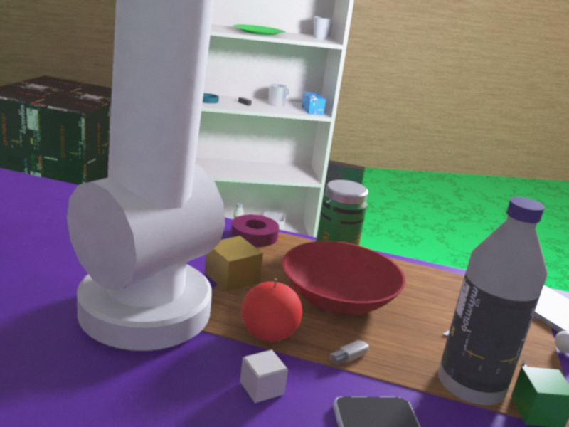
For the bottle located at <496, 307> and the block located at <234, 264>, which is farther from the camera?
The block sits farther back.
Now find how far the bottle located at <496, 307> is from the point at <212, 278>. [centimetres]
Straight line: 34.4 centimeters.
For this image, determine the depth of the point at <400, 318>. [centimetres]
The point at <400, 318> sits about 70.0 centimeters away.
